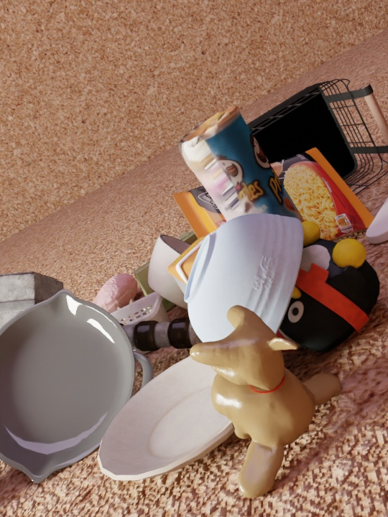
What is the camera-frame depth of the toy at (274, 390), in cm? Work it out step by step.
Opposite edges: (335, 375), (244, 496)
Physical size parallel to the image plane ≈ 11.9 cm
Size in pixels = √((335 − 244)² + (496 − 375)²) = 151 px
Focal length ≈ 660 px
Depth = focal length × physical size / size in pixels = 660 × 11.9 / 151 = 52.0 cm
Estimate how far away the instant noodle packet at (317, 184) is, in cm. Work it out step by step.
Opposite edges: (196, 237), (350, 186)
Physical size parallel to the image plane ≈ 21.1 cm
Size in pixels = √((350 − 196)² + (237 − 186)²) = 162 px
Depth = focal length × physical size / size in pixels = 660 × 21.1 / 162 = 86.0 cm
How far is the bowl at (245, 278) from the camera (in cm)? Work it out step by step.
Opposite edges: (229, 220), (229, 335)
Physical size parallel to the image plane ≈ 10.7 cm
Size in pixels = 335 − 220 = 115 px
Depth = focal length × physical size / size in pixels = 660 × 10.7 / 115 = 61.4 cm
